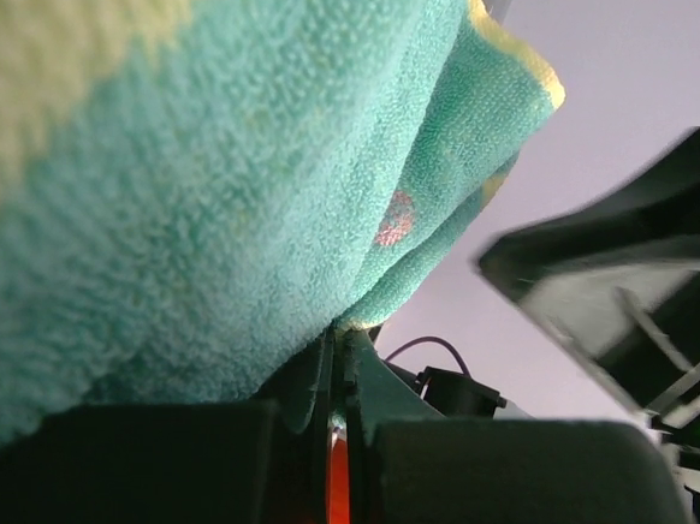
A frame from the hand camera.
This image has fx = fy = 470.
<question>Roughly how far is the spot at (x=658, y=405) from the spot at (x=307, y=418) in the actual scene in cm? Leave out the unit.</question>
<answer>14.8</answer>
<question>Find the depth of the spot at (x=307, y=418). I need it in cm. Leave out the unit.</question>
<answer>7.2</answer>
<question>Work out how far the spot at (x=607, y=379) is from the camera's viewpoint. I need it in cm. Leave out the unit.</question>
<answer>15.4</answer>
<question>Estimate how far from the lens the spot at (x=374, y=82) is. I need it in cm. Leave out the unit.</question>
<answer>9.6</answer>
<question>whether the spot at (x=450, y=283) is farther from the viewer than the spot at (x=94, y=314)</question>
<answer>Yep.</answer>
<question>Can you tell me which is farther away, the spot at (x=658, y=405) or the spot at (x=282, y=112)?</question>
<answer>spot at (x=658, y=405)</answer>
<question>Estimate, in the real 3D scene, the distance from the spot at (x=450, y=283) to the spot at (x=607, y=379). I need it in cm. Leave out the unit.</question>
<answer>62.7</answer>
